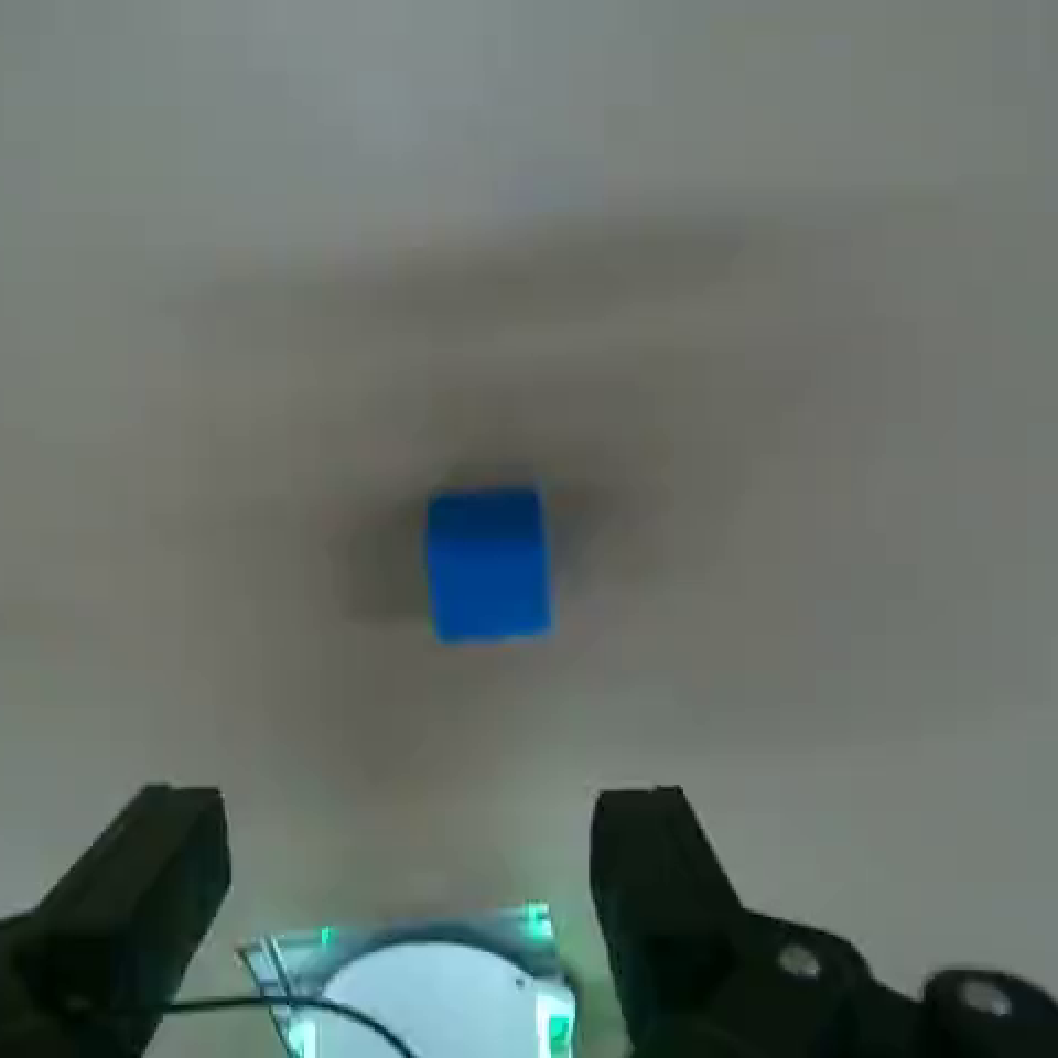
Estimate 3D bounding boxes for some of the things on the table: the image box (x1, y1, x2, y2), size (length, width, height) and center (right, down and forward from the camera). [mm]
blue cube: [425, 487, 551, 644]; [49, 48, 53]; [-18, 12, 371] mm

